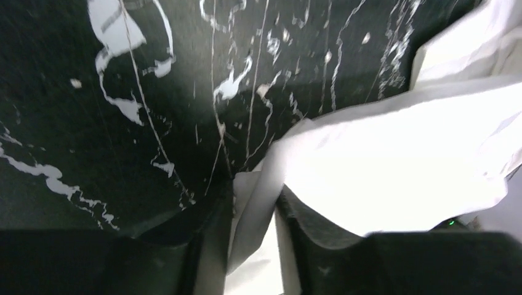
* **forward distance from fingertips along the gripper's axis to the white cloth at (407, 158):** 5.4 centimeters.
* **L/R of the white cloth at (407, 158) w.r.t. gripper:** Right.
